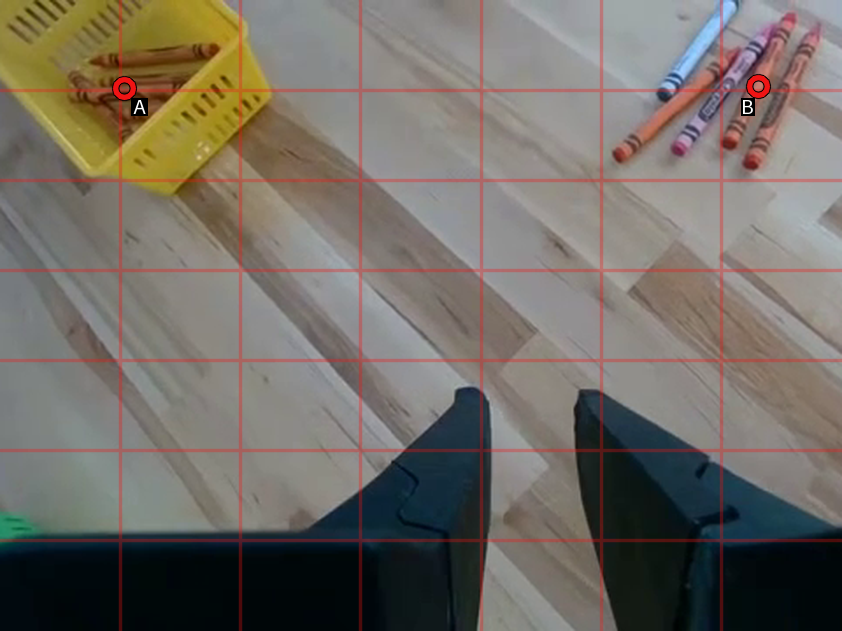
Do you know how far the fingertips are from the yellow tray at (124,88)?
Distance is 38.1 cm.
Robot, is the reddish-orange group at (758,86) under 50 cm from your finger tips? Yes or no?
Yes.
